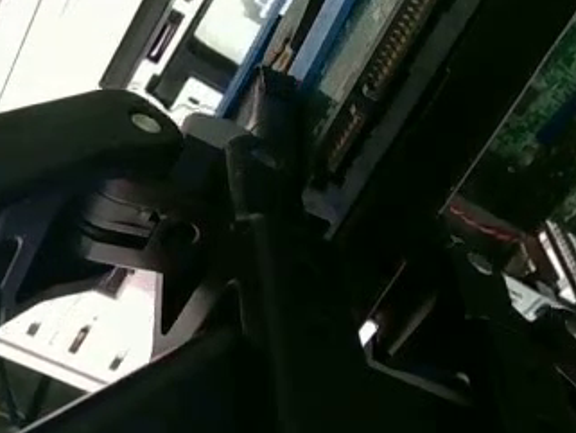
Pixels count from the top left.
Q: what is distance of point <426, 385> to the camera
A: 9 centimetres
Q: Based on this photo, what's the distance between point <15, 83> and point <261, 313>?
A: 48 centimetres
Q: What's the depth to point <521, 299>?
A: 37 centimetres
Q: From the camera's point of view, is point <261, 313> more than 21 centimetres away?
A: no
